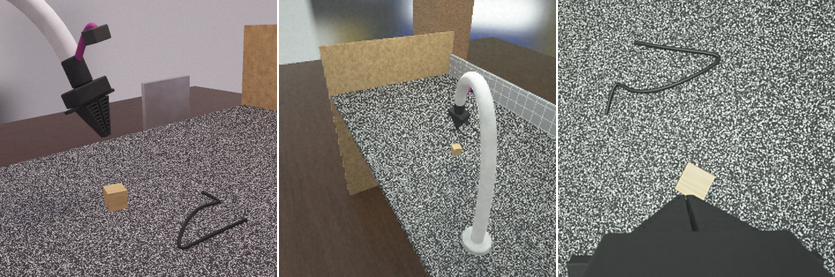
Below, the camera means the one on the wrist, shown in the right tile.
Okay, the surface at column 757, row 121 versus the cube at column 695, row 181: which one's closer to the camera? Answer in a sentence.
That's the cube at column 695, row 181.
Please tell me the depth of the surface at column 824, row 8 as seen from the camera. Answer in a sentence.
It's 32.7 centimeters away.
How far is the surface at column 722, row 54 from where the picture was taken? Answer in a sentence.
That's 32.9 centimeters.
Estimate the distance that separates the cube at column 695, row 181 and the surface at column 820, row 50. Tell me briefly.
Somewhere around 25.5 centimeters.
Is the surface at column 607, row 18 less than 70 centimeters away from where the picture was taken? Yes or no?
yes
